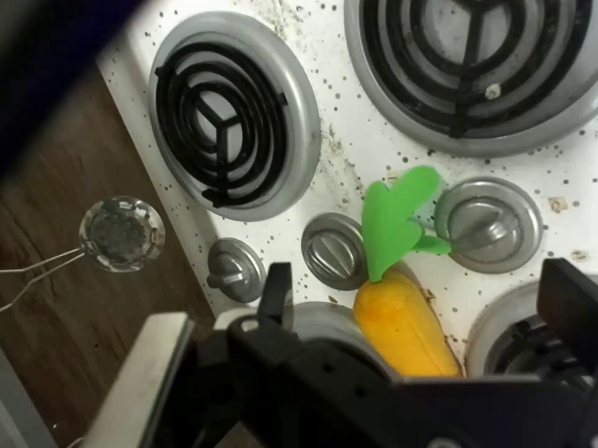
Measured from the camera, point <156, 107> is 0.32 meters away.
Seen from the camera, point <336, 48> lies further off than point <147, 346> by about 0.14 meters.
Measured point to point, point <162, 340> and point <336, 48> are 0.19 meters apart.
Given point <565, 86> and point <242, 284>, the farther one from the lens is point <242, 284>.
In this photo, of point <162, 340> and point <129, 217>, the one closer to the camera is point <162, 340>.
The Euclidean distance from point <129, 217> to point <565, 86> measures 0.24 meters.
